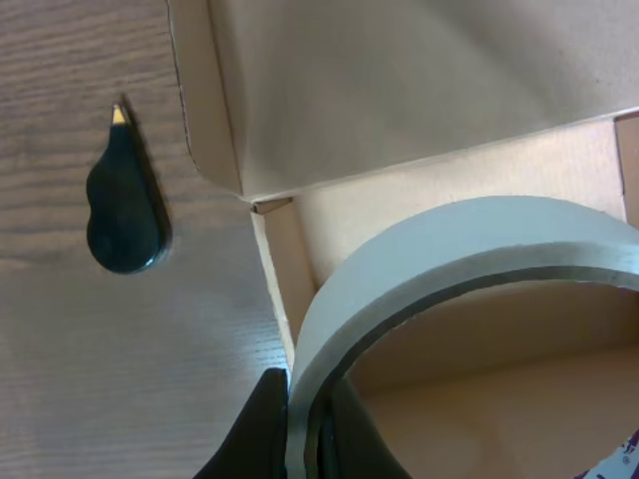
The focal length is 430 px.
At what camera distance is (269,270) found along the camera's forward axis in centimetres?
16.0

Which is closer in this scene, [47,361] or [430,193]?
[430,193]

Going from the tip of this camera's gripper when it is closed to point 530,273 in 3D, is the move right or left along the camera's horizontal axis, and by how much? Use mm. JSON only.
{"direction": "right", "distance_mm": 36}

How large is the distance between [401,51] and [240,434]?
14.2 cm

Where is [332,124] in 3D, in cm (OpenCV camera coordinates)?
(0.4, -4.2, 15.7)

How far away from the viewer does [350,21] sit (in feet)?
0.532

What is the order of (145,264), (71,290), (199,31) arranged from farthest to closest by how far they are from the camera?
(71,290)
(145,264)
(199,31)

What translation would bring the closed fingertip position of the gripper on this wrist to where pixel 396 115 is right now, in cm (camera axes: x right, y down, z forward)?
(3.2, -7.8, 6.0)

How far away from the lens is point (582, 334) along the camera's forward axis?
0.257 m

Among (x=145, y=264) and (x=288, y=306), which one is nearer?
(x=288, y=306)

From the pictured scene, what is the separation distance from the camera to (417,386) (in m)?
0.265

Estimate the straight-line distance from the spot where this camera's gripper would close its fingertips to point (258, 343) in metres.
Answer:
0.183

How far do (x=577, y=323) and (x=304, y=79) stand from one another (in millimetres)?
212

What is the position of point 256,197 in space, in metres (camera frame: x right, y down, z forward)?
(-0.023, -0.015, 0.157)

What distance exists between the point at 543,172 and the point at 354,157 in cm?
14.4

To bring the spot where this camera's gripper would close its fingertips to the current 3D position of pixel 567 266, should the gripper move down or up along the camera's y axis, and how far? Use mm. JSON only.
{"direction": "up", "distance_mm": 30}

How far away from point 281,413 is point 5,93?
28.6 centimetres

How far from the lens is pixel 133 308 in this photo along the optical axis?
10.72 inches

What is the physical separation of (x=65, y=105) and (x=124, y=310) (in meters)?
0.131

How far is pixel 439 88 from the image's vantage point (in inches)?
6.10

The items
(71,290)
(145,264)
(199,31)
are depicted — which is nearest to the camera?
(199,31)

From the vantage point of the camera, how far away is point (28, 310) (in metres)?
0.276

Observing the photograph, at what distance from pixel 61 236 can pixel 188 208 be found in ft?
0.282

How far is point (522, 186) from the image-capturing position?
24.6cm

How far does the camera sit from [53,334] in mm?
278

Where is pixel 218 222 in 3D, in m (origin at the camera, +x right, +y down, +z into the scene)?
(-0.061, -0.010, 0.261)

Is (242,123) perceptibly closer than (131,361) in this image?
Yes
